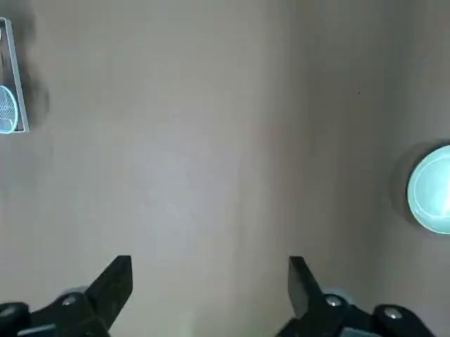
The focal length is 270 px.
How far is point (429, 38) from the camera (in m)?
0.546
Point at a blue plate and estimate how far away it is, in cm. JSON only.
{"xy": [429, 185], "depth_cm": 56.7}
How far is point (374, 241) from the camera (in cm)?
61.8
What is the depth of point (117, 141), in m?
0.607
